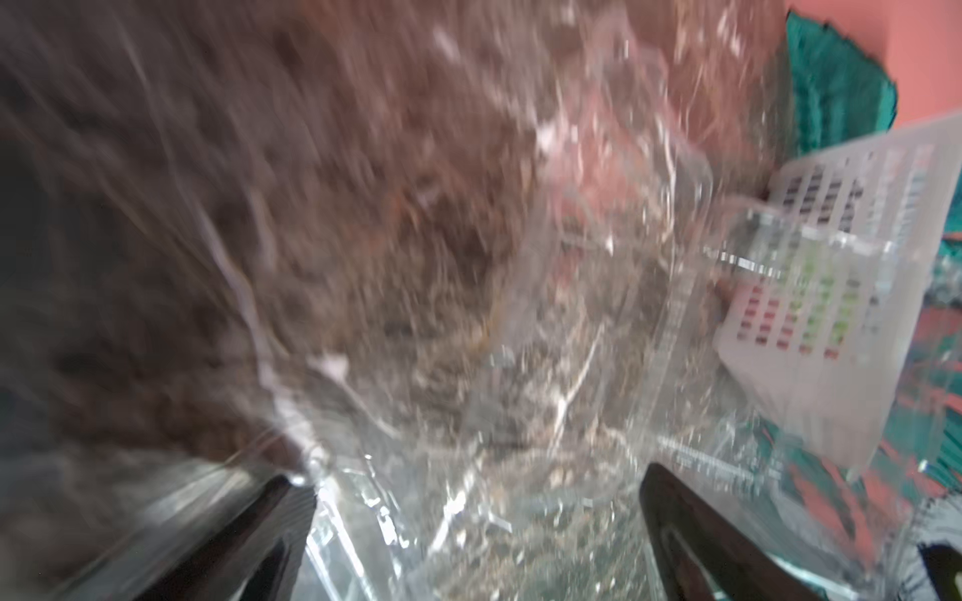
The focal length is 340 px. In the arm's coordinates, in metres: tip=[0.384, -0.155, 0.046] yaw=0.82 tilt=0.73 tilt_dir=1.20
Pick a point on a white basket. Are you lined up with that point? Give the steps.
White basket: at (813, 336)
Where the gripper would land if lowered straight down: (416, 428)
Offset right in the image ≈ 0.296 m
Offset up in the image ≈ -0.018 m (measured parallel to the ground, though from here the point appears above the landing spot)
Image right, in the arm's axes = (cos(yaw), sin(yaw)) = (cos(0.82), sin(0.82)) = (0.682, 0.731)
Image up, in the arm's axes = (-sin(yaw), cos(yaw)) = (-0.731, 0.682)
Move = offset right · image right + offset up · image up = 0.296 · (0.682, 0.731) + (-0.018) · (-0.731, 0.682) = (0.215, 0.204) m
Target = tip + move = (0.384, -0.155) + (0.215, 0.204) = (0.599, 0.049) m
Length of the move = √(0.215² + 0.204²) = 0.296 m
Lined up (within 0.02 m)? 0.296 ≥ 0.02, so no
